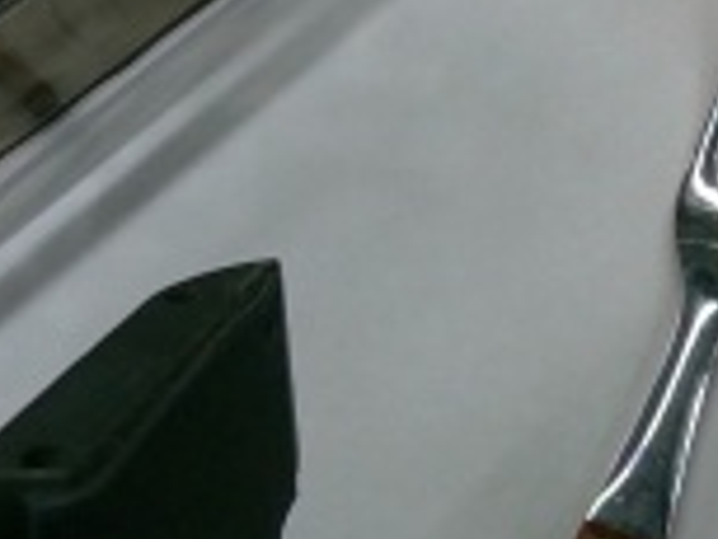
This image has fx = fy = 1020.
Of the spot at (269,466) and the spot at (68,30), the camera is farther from the spot at (68,30).
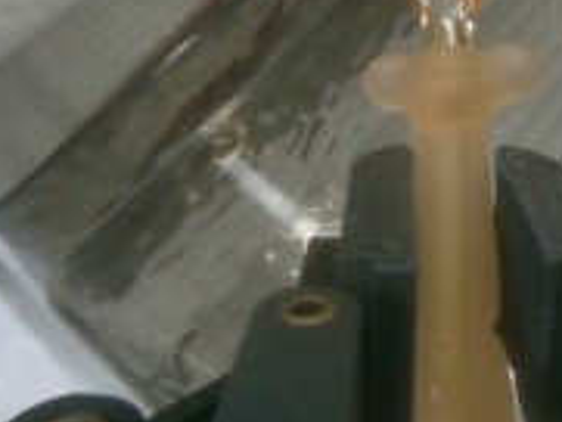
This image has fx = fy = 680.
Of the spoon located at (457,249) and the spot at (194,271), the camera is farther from the spot at (194,271).
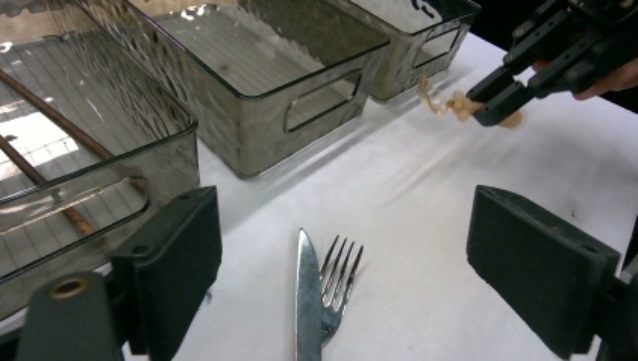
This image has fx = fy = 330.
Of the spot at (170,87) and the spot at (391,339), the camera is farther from the spot at (170,87).
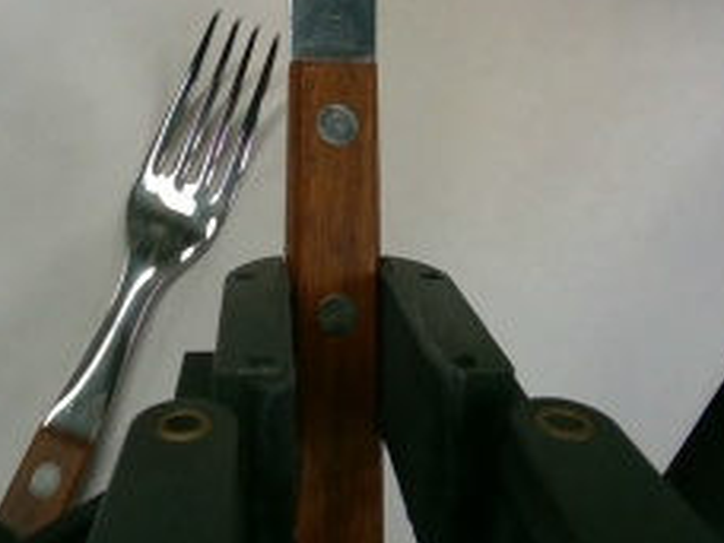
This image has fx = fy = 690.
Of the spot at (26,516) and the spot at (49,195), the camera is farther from the spot at (49,195).
